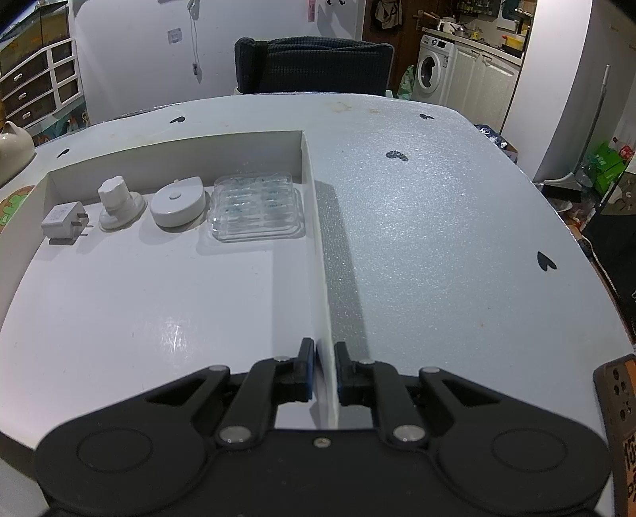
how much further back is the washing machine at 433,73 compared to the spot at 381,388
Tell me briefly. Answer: It's 77.1in farther away.
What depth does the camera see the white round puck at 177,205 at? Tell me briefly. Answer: It's 8.7in away.
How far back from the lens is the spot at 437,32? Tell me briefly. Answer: About 71.5in from the camera.
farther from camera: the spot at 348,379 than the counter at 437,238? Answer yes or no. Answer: No.
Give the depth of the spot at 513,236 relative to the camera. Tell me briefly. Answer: Close to 9.9in.
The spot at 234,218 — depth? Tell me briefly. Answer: 9.0in or so.
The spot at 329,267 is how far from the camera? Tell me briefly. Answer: Its depth is about 8.3in.
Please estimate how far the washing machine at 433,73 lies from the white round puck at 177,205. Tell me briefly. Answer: 107.2in or so.
